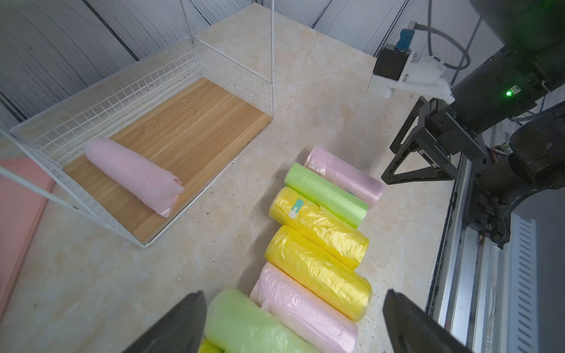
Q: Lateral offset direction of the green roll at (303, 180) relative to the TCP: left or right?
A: right
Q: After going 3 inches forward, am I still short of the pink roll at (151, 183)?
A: yes
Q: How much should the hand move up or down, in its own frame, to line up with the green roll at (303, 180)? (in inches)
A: 1.4 inches down
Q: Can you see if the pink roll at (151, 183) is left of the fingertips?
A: yes
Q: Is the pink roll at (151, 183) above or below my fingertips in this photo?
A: above
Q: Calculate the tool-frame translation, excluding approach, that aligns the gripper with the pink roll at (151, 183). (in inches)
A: 7.1 inches left, 1.0 inches down
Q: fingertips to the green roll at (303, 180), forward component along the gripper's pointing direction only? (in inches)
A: about 8.0 inches
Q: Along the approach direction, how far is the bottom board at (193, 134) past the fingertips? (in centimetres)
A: about 29.2 centimetres
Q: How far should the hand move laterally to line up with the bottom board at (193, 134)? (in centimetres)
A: 17.2 centimetres left
